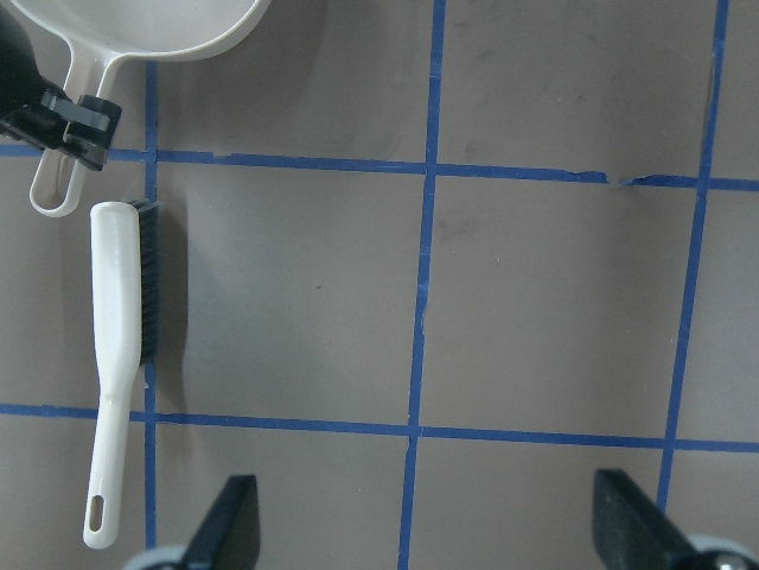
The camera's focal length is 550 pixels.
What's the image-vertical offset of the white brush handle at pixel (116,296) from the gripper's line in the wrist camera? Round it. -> 1 inch up
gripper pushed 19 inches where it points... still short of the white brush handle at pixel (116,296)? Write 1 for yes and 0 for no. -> 0
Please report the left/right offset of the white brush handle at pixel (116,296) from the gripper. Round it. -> 9 inches to the left
